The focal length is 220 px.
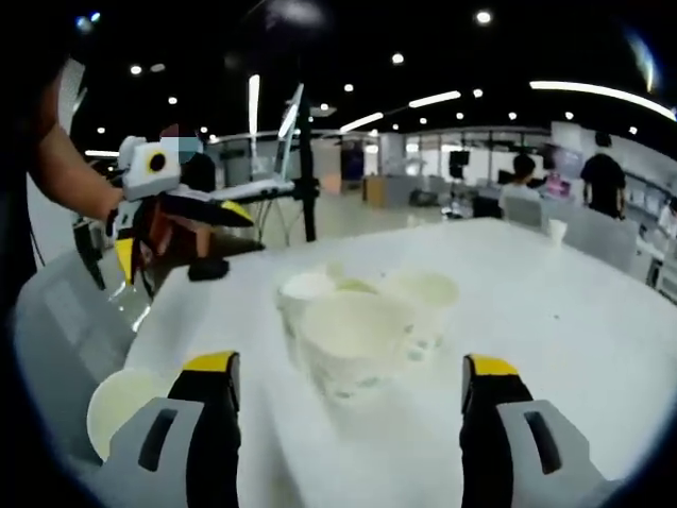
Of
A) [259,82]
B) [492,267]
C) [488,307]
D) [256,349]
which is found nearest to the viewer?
[256,349]

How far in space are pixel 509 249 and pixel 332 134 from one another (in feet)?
20.93

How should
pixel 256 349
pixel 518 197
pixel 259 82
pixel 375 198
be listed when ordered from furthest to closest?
pixel 375 198, pixel 259 82, pixel 518 197, pixel 256 349

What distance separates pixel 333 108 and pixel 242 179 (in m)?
3.28

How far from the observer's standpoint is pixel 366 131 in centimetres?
568.5

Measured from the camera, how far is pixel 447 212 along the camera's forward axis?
495.0cm

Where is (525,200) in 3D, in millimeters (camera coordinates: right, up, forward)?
(1679, 499, 1479)

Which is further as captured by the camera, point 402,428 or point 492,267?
point 492,267

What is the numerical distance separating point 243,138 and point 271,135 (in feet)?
2.81

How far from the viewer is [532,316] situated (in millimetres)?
242

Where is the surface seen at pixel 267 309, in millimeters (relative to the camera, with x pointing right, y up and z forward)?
(-104, -81, 311)

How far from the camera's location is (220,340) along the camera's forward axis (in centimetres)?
24.4

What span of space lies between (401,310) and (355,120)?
21.715 ft

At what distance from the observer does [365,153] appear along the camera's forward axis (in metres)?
5.86

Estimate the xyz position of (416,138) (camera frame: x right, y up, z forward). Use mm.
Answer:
(2087, 3171, 5345)

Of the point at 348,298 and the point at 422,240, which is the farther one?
the point at 422,240

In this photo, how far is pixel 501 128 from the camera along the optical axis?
393.5 centimetres

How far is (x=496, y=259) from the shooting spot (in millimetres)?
445

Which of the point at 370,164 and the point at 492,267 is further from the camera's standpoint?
the point at 370,164

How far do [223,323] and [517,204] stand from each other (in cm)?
227.5

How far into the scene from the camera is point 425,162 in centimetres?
547.8

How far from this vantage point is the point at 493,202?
3579 millimetres

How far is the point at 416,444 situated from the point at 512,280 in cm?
38.2
